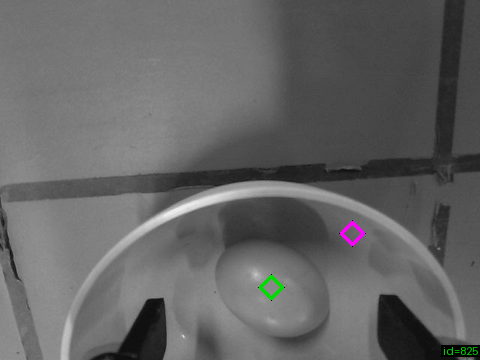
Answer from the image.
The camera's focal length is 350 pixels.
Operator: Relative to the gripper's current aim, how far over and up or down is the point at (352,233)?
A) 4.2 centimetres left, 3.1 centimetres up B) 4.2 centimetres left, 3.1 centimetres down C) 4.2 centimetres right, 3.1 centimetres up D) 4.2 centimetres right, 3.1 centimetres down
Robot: C
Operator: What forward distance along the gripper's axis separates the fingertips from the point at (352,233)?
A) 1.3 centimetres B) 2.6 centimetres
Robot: A
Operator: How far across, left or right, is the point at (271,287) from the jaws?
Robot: 0.1 centimetres right
